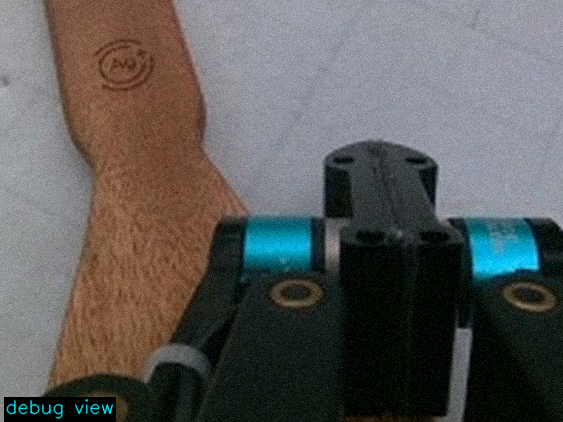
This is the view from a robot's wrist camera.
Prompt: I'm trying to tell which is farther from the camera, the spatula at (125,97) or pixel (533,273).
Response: It would be the spatula at (125,97).

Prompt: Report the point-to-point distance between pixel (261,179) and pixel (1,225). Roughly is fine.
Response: About 2 inches, straight-line.

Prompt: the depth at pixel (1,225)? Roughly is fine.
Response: 4 inches or so.

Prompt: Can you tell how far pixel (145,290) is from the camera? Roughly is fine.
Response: The depth is 4 inches.

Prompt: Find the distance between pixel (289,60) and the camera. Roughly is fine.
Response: Roughly 5 inches.

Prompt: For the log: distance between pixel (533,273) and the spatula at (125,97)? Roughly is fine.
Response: I get 3 inches.

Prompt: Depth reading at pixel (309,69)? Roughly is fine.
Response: Around 5 inches.

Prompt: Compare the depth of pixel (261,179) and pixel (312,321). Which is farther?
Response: Pixel (261,179), by depth.

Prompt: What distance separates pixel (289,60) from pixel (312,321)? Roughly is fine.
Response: Just about 3 inches.

